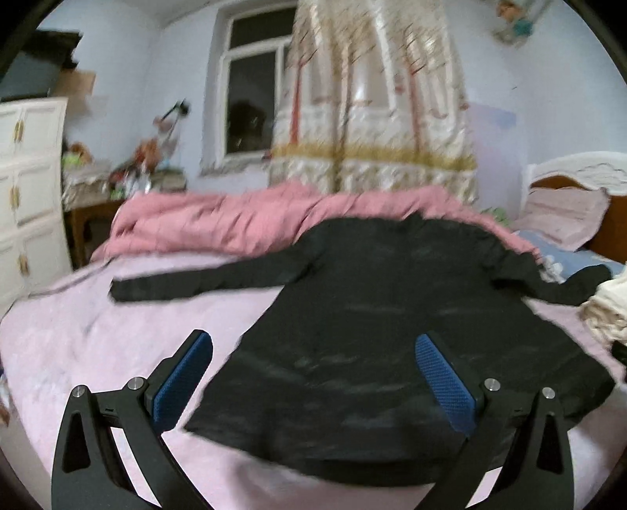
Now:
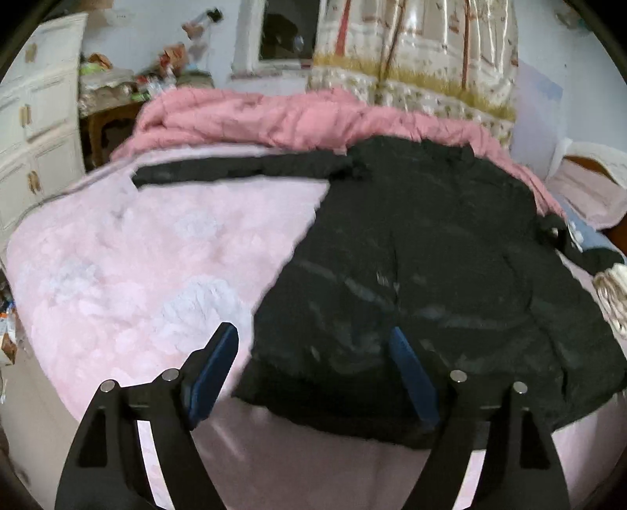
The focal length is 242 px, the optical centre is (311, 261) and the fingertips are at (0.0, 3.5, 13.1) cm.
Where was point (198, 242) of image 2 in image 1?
[142, 367]
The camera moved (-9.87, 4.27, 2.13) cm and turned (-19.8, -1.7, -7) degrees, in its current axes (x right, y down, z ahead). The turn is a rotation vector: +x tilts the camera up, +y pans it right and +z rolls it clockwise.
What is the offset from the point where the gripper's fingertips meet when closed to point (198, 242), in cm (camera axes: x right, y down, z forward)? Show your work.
Same point in image 1: (142, 367)
Lens distortion: too large to triangulate
Estimated depth: about 24.6 cm
Right of the camera: about -12.5 cm
Down from the camera: about -2.1 cm
From the fingertips = (right, down, depth) - fingertips = (-12.5, -2.1, 24.6) - (0.0, 3.5, 13.1) = (-12.5, -5.6, 11.5) cm
Between the fingers? no
